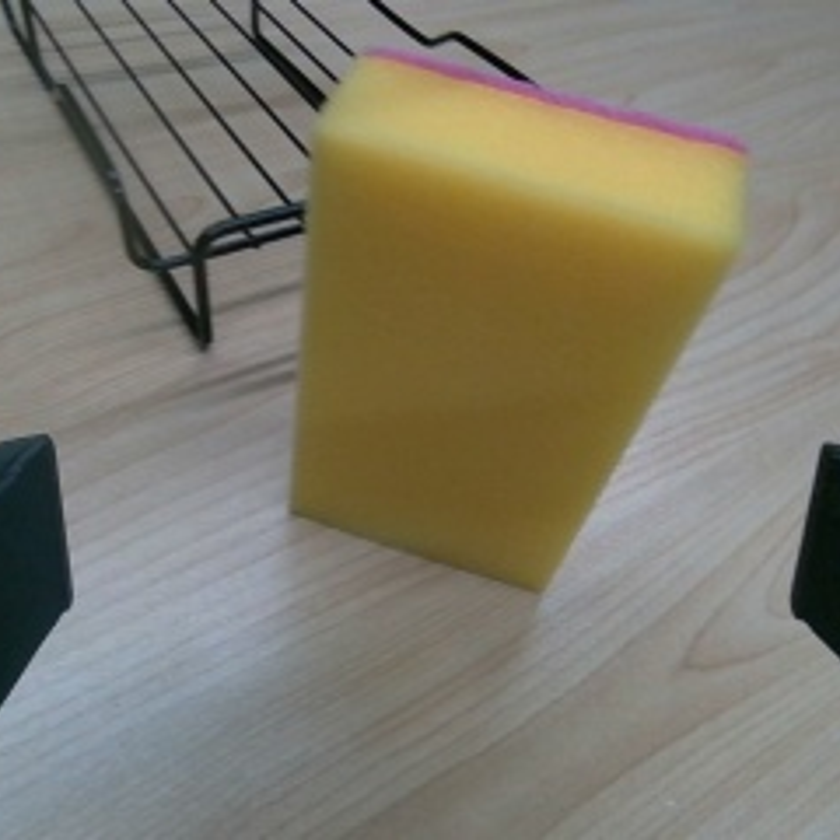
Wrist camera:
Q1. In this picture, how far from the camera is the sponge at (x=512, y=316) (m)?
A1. Roughly 0.133 m.

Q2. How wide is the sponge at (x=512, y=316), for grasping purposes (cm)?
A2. Somewhere near 6.7 cm.

